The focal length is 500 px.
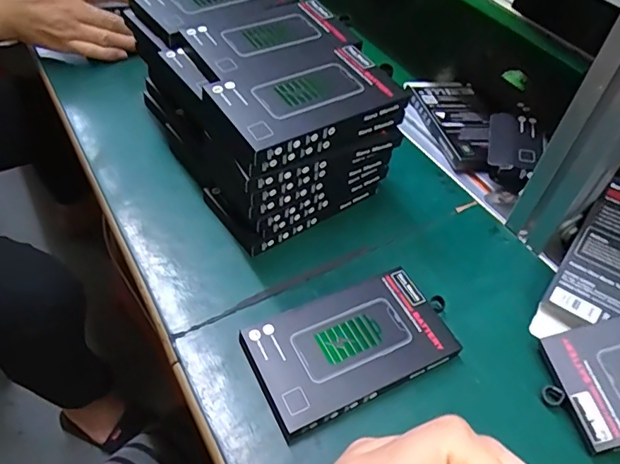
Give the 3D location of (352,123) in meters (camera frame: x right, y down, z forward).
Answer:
(0.030, -0.078, 0.358)

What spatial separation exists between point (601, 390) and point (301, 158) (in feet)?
0.821

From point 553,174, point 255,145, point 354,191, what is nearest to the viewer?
point 255,145

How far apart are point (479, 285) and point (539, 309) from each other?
0.047m

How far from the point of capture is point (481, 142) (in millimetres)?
494

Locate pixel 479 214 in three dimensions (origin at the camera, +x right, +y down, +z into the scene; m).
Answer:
(0.152, -0.016, 0.450)

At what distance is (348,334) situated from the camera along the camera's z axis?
1.121 ft

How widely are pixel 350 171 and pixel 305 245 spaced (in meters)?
0.071

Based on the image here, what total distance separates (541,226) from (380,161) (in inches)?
5.59

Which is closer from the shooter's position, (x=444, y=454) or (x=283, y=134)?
(x=444, y=454)

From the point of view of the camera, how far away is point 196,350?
34.2cm

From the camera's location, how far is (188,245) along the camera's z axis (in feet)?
1.301

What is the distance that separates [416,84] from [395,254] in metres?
0.241

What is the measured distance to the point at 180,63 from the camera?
41.1cm

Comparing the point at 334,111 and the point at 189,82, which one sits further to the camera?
the point at 189,82

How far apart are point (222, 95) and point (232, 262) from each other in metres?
0.126

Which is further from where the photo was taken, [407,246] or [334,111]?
[407,246]

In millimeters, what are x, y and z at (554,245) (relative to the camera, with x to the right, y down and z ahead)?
(202, 11, 413)

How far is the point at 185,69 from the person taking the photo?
0.408m

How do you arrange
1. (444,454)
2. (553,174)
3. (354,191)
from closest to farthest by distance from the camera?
(444,454)
(553,174)
(354,191)

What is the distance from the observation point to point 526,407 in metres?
0.335

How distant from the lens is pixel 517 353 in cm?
36.0

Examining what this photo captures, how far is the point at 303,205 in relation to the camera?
1.299 feet
